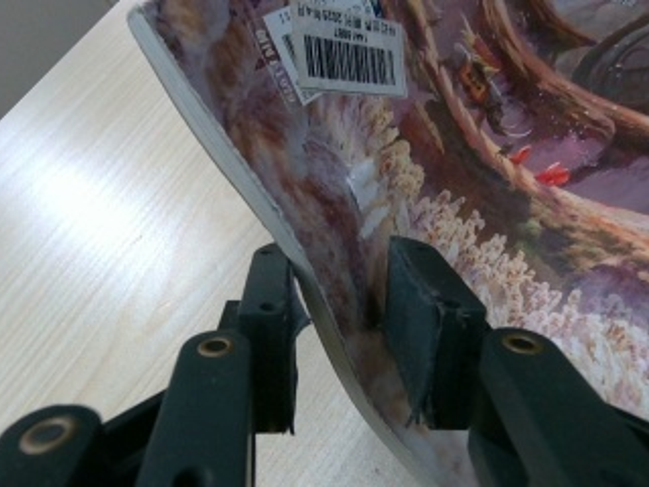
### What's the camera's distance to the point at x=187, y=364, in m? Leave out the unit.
0.064

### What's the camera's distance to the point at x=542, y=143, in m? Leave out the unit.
0.150

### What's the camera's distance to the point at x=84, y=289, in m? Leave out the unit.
0.224

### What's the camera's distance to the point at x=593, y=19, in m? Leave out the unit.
0.165

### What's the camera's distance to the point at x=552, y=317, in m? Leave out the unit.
0.122

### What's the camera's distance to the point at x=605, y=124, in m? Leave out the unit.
0.147

